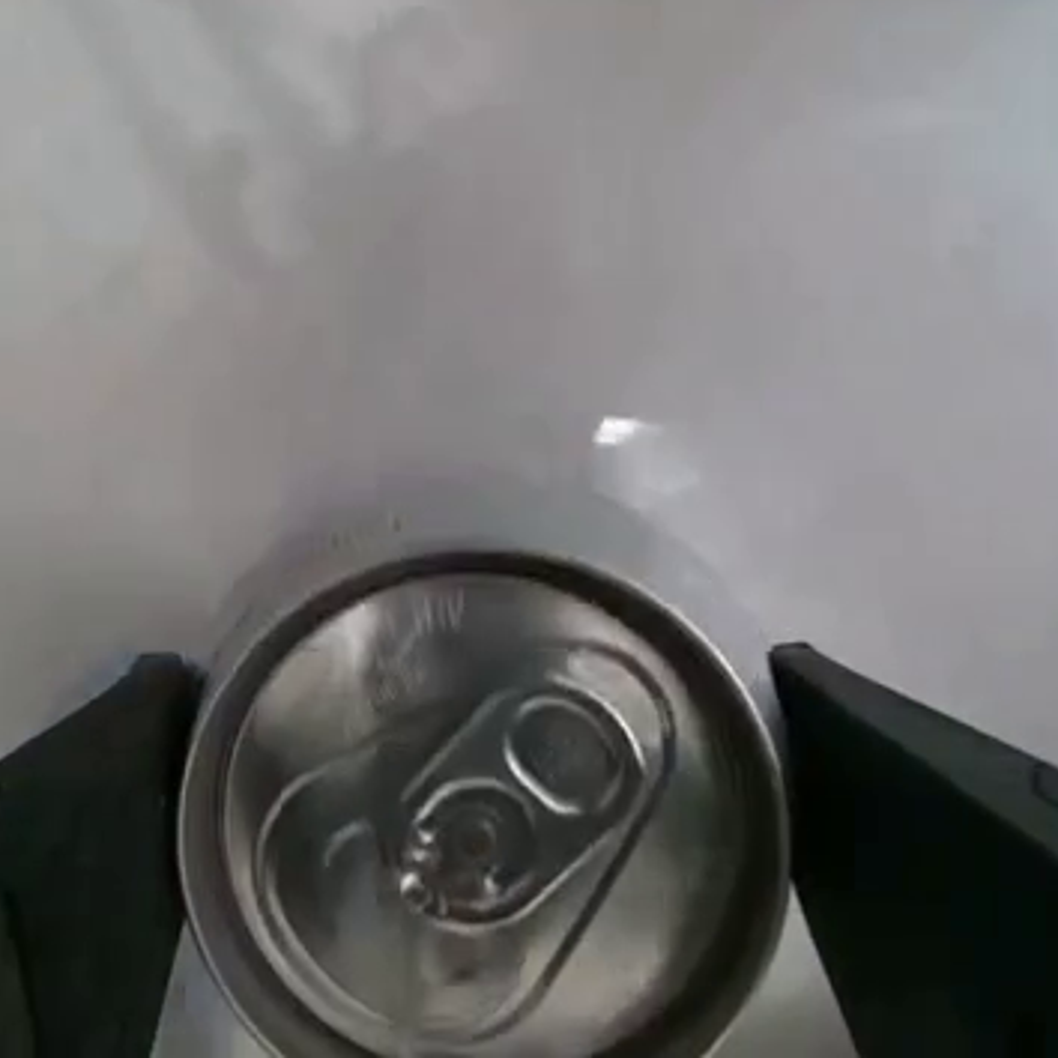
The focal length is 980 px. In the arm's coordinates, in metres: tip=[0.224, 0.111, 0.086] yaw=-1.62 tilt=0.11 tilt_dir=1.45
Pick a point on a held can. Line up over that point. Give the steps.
Held can: at (485, 805)
Going straight down, the gripper lands at: (482, 688)
Offset right in the image ≈ 0.001 m
Offset up in the image ≈ -0.004 m
Image right, in the arm's axes = (cos(yaw), sin(yaw)) = (cos(-1.62), sin(-1.62)) = (-0.049, -0.999)
Image up, in the arm's axes = (-sin(yaw), cos(yaw)) = (0.999, -0.049)
Move = offset right × image right + offset up × image up = 0.001 × (-0.049, -0.999) + (-0.004) × (0.999, -0.049) = (-0.004, -0.001) m
Goal = tip + move = (0.224, 0.111) + (-0.004, -0.001) = (0.220, 0.110) m
Length of the move = √((-0.004)² + (-0.001)²) = 0.004 m
Lined up before moving (within 0.02 m)? 0.004 < 0.02, so yes
